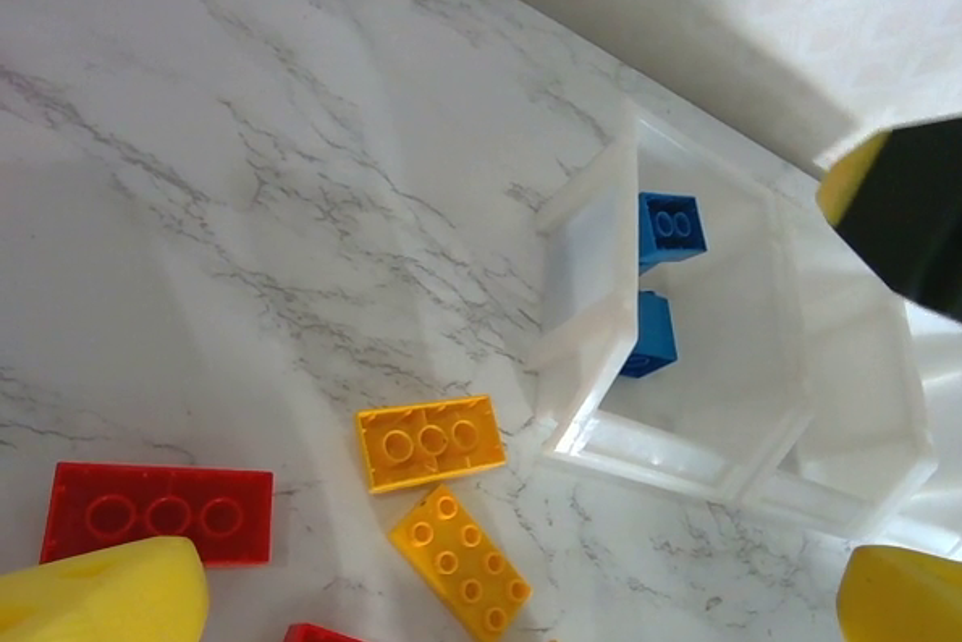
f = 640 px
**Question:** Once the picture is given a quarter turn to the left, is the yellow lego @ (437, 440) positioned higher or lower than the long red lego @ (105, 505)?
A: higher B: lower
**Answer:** A

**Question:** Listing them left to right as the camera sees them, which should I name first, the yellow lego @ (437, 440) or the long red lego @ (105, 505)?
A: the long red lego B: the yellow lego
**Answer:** A

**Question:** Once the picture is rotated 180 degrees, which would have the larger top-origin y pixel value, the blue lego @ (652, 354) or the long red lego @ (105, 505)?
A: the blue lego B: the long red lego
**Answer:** A

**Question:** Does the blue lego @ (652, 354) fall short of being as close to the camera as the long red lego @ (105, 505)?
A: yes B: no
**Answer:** A

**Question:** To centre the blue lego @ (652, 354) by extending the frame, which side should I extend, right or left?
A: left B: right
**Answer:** B

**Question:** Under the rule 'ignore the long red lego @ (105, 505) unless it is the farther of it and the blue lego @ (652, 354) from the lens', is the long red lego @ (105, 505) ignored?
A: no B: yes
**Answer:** B

